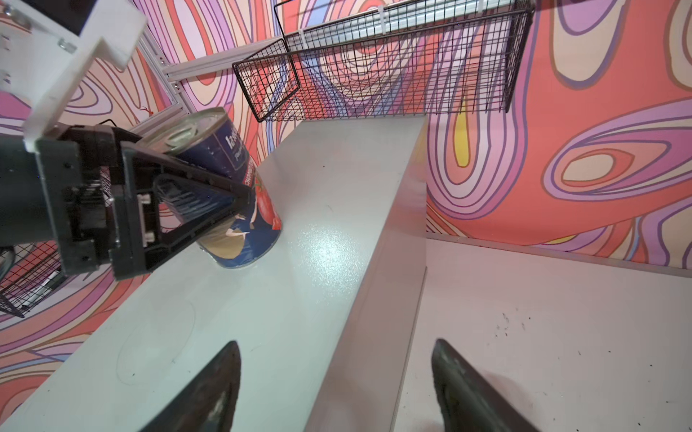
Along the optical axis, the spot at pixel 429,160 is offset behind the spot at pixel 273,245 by 31.1 centimeters.
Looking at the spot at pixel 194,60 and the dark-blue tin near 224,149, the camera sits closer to the dark-blue tin near 224,149.
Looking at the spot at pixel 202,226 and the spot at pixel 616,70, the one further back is the spot at pixel 616,70.
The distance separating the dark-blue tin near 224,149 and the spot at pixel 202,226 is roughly 5.4 centimeters.
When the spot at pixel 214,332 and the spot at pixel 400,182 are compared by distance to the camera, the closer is the spot at pixel 214,332.
